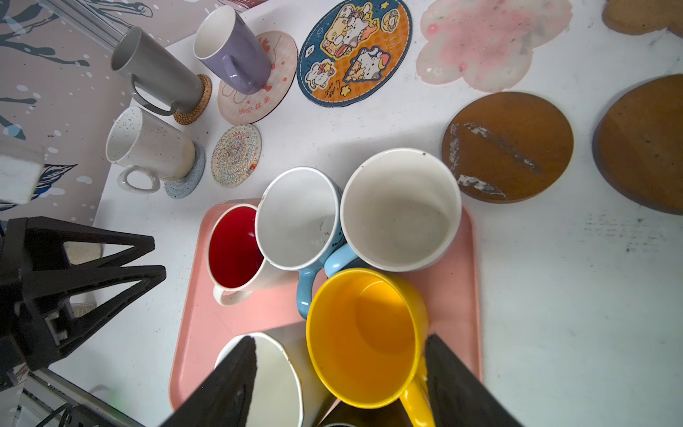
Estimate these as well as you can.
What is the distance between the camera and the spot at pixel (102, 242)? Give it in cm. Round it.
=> 21 cm
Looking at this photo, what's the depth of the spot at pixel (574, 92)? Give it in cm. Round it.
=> 23 cm
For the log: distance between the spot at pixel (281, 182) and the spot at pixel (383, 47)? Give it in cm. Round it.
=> 25 cm
